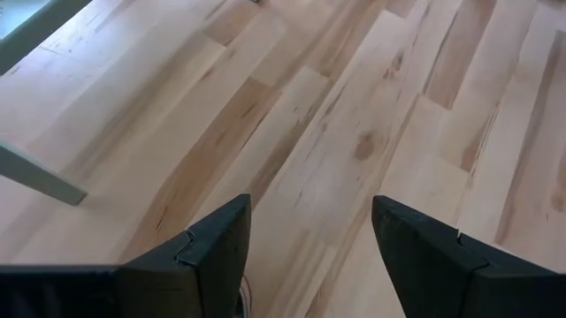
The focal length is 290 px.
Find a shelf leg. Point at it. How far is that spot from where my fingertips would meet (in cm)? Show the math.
Where the fingertips would meet: at (311, 211), depth ≈ 11.0 cm
Shelf leg: at (44, 177), depth ≈ 21.3 cm
Forward = object depth - fingertip depth = 21.3 - 11.0 = 10.3 cm
Right of the fingertips ≈ -19.1 cm
Down from the fingertips ≈ -0.7 cm
Total distance = sqrt(forward^2 + right^2 + down^2) = sqrt(10.3^2 + (-19.1)^2 + (-0.7)^2) = 21.7 cm
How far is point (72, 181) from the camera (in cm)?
27.0
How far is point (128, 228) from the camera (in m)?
0.26
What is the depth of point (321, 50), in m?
0.35
